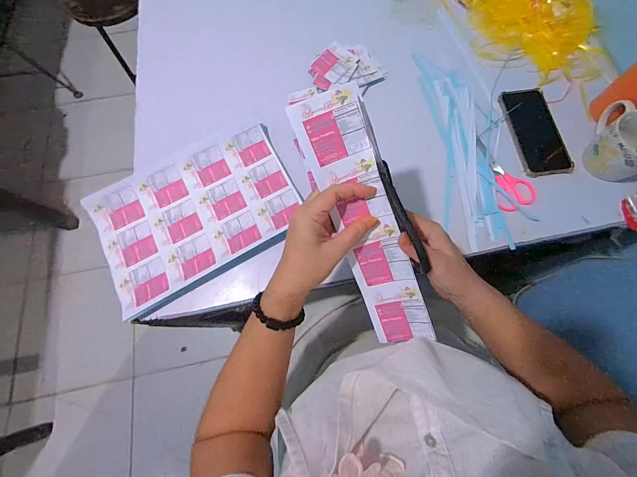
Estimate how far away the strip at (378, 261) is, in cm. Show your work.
Edges: (318, 93), (418, 339)
Real span across the view ≈ 28.4 cm
Span in pixels = √((418 - 318)² + (339 - 93)²) = 266 px
Focal length ≈ 330 px
Depth = focal length · real span / span in pixels = 330 · 28.4 / 266 = 35.2 cm
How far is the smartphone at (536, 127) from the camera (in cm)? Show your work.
Edges: (516, 90), (552, 175)
Real span across the view ≈ 15.7 cm
Span in pixels = √((552 - 516)² + (175 - 90)²) = 92 px
Depth = focal length · real span / span in pixels = 330 · 15.7 / 92 = 56.3 cm
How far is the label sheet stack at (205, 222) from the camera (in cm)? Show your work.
Edges: (107, 262), (289, 176)
Real span across the view ≈ 31.9 cm
Span in pixels = √((289 - 107)² + (262 - 176)²) = 201 px
Depth = focal length · real span / span in pixels = 330 · 31.9 / 201 = 52.4 cm
